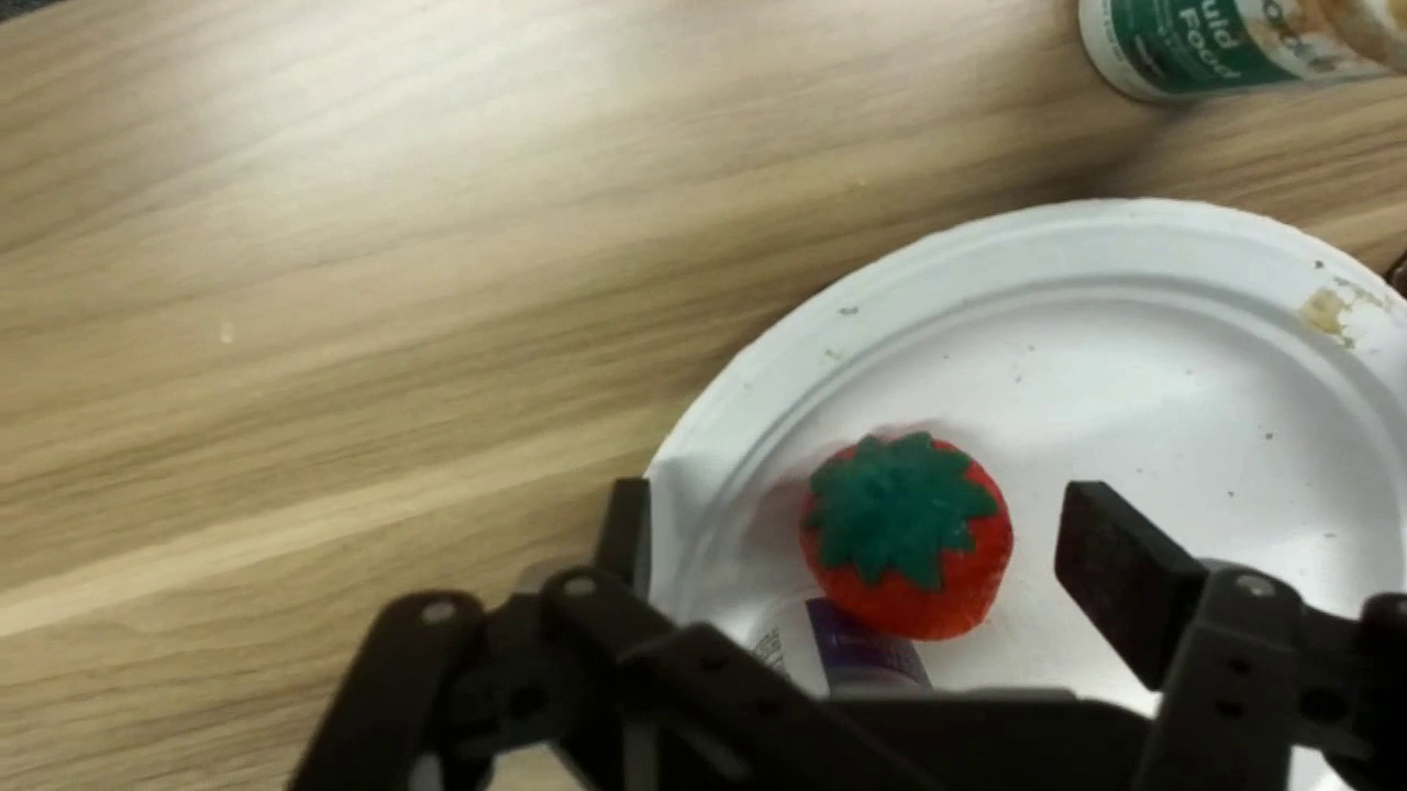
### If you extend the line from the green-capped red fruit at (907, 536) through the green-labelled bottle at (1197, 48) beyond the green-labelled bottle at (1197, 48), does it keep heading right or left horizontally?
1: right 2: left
1

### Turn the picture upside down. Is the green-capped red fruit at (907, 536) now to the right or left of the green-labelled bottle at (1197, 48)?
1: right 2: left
1

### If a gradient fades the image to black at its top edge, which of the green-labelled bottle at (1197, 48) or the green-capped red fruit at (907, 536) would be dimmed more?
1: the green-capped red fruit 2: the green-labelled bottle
2

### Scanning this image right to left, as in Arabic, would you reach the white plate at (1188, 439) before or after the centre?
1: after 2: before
2

